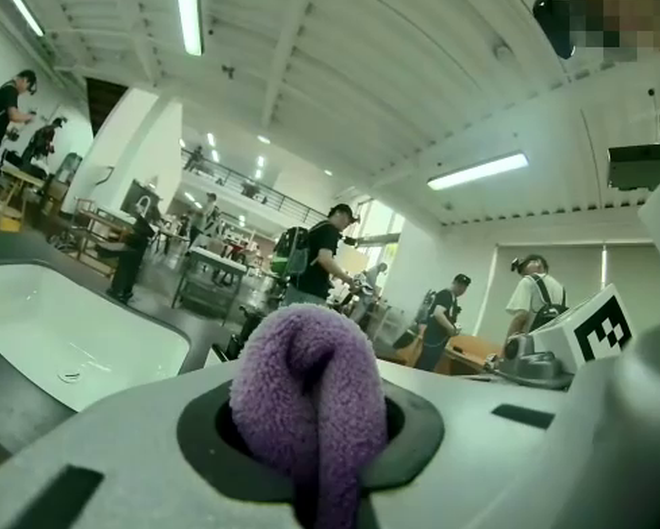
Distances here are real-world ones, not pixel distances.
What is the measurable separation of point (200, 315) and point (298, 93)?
296.8cm

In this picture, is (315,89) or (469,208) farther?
(469,208)

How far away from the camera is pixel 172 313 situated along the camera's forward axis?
0.42m

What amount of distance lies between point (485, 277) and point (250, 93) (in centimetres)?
457.2

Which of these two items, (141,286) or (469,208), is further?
(469,208)

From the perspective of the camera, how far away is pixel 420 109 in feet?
5.69

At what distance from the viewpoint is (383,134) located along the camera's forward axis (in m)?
2.27

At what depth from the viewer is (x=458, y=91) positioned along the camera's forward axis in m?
1.35

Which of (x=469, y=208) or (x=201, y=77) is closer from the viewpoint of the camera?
(x=201, y=77)

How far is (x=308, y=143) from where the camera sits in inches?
110.71

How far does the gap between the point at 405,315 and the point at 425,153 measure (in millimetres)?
3106

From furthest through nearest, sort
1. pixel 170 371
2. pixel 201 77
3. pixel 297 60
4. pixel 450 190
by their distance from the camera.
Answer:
pixel 450 190 → pixel 201 77 → pixel 297 60 → pixel 170 371

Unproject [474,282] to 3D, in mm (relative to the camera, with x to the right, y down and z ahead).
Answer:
(2531, 343, 3283)

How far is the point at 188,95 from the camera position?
193.5 cm

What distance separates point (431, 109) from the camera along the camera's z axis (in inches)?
66.04

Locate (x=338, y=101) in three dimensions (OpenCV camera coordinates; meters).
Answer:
(0.146, -1.865, 1.963)

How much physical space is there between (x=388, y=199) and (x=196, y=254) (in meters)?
3.08

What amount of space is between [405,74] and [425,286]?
3.68 metres

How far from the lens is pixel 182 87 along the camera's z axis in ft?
6.15

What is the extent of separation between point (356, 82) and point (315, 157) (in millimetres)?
1365

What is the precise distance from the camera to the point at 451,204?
263.7 cm

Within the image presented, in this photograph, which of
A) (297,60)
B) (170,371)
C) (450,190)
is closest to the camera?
(170,371)

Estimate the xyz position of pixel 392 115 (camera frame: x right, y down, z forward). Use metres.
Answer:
(0.740, -1.640, 1.938)
